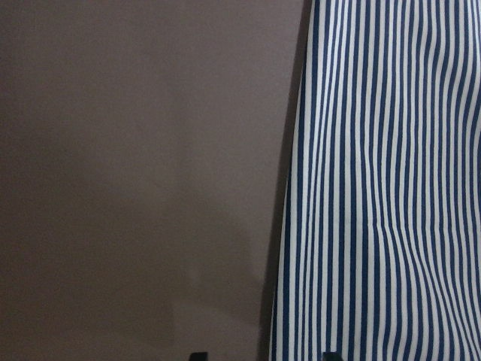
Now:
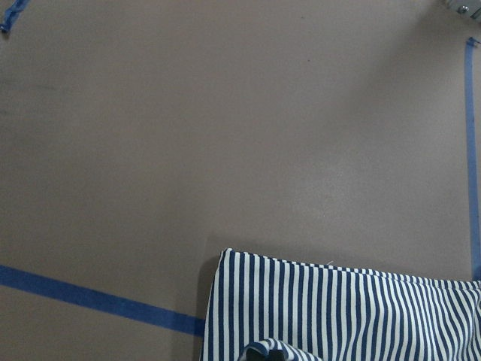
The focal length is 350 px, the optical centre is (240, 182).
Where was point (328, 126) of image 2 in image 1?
out of view
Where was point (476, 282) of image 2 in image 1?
out of view
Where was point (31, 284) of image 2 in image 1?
out of view
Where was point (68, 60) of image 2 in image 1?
out of view
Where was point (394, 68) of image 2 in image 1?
out of view
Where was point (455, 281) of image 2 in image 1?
out of view
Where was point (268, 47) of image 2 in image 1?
out of view
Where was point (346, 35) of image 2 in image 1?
out of view
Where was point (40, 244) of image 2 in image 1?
out of view
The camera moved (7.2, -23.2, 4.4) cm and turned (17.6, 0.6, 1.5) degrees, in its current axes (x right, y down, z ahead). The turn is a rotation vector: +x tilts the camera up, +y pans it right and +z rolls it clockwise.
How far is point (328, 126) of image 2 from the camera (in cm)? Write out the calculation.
Match in image 1: out of view, so can't triangulate
Depth ≈ 29.1 cm
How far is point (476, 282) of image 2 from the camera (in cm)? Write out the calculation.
Match in image 1: out of view, so can't triangulate
Depth ≈ 27.2 cm
